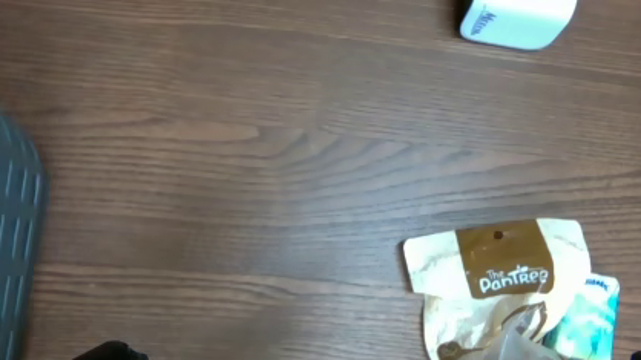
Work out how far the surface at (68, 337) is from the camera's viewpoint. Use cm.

Roughly 39.3 cm

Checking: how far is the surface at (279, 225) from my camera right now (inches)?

Roughly 16.4 in

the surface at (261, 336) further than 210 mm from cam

Yes

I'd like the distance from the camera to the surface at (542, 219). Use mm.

Roughly 415 mm

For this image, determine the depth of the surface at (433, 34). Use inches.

Roughly 18.0 in

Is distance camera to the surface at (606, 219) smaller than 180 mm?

No

